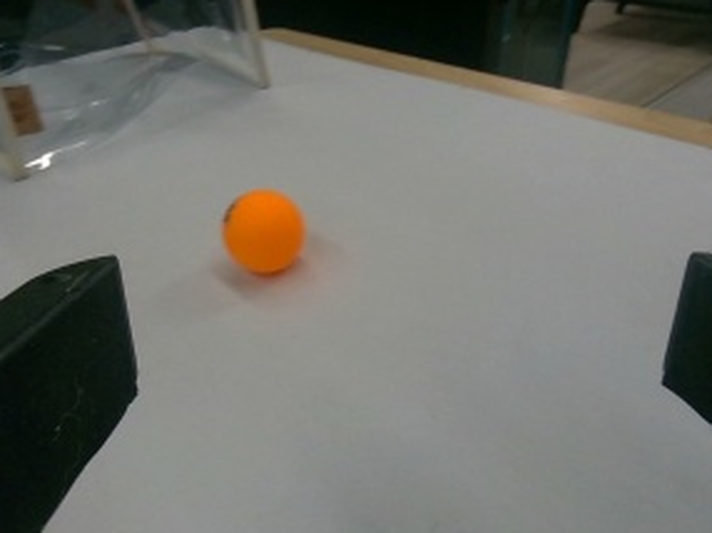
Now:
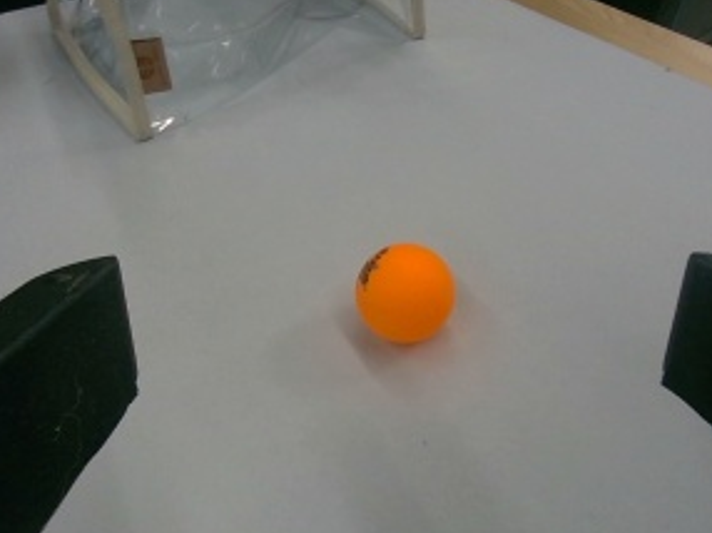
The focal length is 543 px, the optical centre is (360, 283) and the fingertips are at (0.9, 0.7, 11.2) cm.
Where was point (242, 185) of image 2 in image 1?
[117, 198]
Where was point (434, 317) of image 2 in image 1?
[290, 246]
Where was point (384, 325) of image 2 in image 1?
[248, 256]
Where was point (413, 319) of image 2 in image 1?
[272, 249]
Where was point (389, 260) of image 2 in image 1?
[247, 201]
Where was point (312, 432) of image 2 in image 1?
[196, 346]
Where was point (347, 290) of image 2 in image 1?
[214, 239]
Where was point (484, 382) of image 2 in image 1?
[339, 291]
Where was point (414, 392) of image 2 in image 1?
[281, 305]
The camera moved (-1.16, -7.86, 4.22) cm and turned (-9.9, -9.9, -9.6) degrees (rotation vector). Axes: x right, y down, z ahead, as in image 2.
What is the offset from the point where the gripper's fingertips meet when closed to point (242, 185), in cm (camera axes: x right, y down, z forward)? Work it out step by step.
In image 1: (117, 198)
Lens distortion: small
Without the rotation = (117, 198) rotated by (9.9, 9.9, 9.6) degrees = (238, 74)
Disparity in y = 74 - 185 = -111 px
Pixels from centre = 74 - 283 = -209 px
Depth = (focal length * move down - pixels from centre * move ahead) / disparity = (543 * (-7.86) - (-209) * 4.22) / (-111) = (-4267.98 - (-881.98)) / (-111) = -3386 / (-111) = 30.5 cm
Right of the camera = (x - centre x) * depth / focal length = (242 - 360) * 30.5 / 543 = -6.6 cm
Down from the camera = (y - centre y) * depth / focal length = (185 - 283) * 30.5 / 543 = -5.5 cm
From the fingertips = (right, down, depth) - fingertips = (-6.6, -5.5, 30.5) - (0.9, 0.7, 11.2) = (-7.5, -6.2, 19.3) cm
Between the fingers? no
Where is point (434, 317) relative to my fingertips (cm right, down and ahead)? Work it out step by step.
In image 1: (290, 246)
Lens distortion: small
Without the rotation = (290, 246) rotated by (9.9, 9.9, 9.6) degrees = (399, 147)
Disparity in y = 147 - 317 = -170 px
Pixels from centre = 147 - 283 = -136 px
Depth = (focal length * move down - pixels from centre * move ahead) / disparity = (543 * (-7.86) - (-136) * 4.22) / (-170) = (-4267.98 - (-573.92)) / (-170) = -3694.06 / (-170) = 21.7 cm
Right of the camera = (x - centre x) * depth / focal length = (434 - 360) * 21.7 / 543 = 3.0 cm
Down from the camera = (y - centre y) * depth / focal length = (317 - 283) * 21.7 / 543 = 1.4 cm
From the fingertips = (right, down, depth) - fingertips = (3.0, 1.4, 21.7) - (0.9, 0.7, 11.2) = (2.1, 0.7, 10.5) cm
Between the fingers? no
